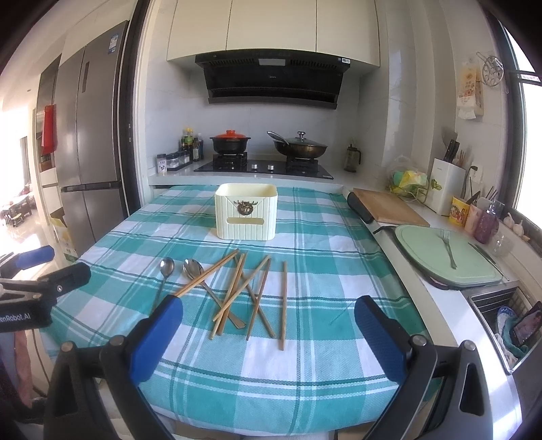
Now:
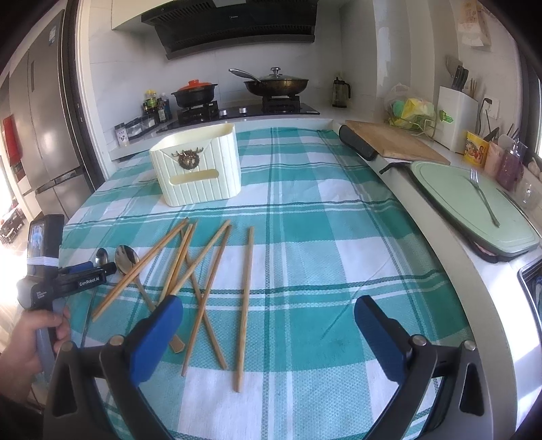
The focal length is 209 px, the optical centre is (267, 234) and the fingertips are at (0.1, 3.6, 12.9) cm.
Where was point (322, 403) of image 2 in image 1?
[331, 358]
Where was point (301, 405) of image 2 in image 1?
[319, 359]
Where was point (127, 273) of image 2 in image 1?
[195, 278]
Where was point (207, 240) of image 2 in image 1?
[255, 266]
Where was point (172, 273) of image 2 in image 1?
[234, 282]
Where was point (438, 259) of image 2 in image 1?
[406, 289]
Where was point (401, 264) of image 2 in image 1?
[380, 291]
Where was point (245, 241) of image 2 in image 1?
[281, 269]
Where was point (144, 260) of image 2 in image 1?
[208, 272]
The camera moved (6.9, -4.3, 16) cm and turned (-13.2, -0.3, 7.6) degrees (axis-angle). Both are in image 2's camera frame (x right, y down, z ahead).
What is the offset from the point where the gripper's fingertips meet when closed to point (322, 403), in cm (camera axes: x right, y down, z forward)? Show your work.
In image 1: (331, 358)
Lens distortion: too large to triangulate
Estimated depth ~ 13.5 cm
Right of the camera ~ 4.9 cm
Down from the camera ~ 15.1 cm
Offset = (right, down, depth) - fingertips = (4.9, 15.1, 13.5) - (0.1, 3.6, 12.9) = (4.8, 11.5, 0.6) cm
Between the fingers? no
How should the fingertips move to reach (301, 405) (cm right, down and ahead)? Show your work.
In image 1: (319, 359)
Lens distortion: too large to triangulate
Estimated depth ~ 13.7 cm
Right of the camera ~ 3.0 cm
Down from the camera ~ 15.3 cm
Offset = (right, down, depth) - fingertips = (3.0, 15.3, 13.7) - (0.1, 3.6, 12.9) = (2.9, 11.7, 0.8) cm
Between the fingers? no
